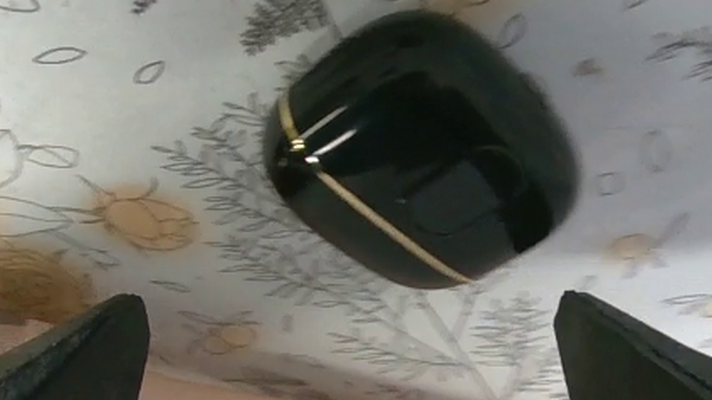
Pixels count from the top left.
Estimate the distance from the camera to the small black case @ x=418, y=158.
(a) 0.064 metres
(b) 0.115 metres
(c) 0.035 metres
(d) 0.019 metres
(b) 0.115 metres
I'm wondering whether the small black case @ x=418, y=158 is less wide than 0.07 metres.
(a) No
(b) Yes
(b) Yes
